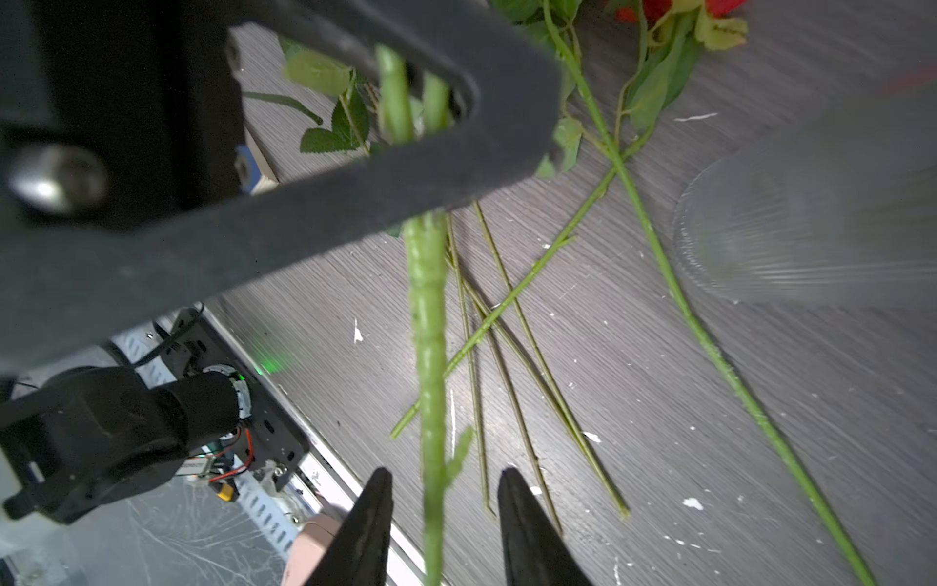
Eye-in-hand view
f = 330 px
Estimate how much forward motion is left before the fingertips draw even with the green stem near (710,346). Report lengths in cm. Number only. 10.9
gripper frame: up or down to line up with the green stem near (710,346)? down
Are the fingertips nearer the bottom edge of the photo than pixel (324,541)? no
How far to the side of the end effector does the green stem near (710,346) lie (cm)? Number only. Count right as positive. 17.0
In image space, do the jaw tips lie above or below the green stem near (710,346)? below
